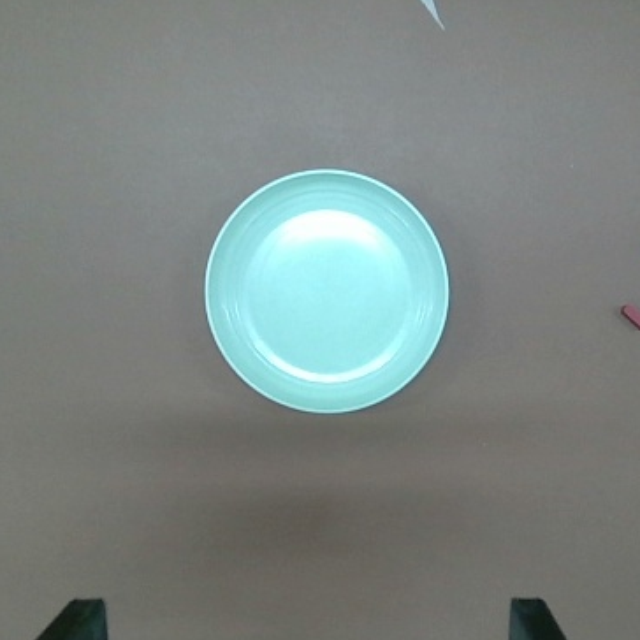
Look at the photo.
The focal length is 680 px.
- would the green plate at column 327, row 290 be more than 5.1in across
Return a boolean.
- true
